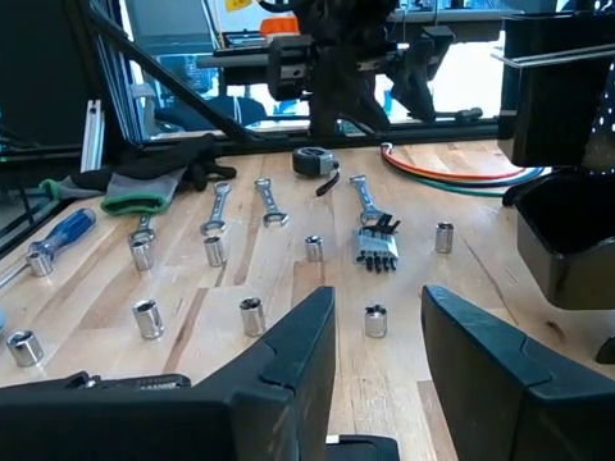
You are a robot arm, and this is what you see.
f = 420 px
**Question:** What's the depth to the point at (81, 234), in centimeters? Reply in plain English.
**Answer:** From the viewpoint of this photo, the point at (81, 234) is 50.4 cm away.

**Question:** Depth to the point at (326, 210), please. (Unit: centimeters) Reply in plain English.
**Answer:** The estimated depth of the point at (326, 210) from the camera is 51.1 cm.

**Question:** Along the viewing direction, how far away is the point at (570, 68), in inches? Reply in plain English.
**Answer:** The distance between the lens and the point at (570, 68) is 13.2 in.

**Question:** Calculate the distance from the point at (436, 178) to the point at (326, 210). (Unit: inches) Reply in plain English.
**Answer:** The segment joining the point at (436, 178) and the point at (326, 210) has a length of 6.6 in.

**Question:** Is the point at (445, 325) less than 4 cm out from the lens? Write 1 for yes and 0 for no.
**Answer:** 0

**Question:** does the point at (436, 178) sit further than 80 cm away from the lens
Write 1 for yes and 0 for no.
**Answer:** 0

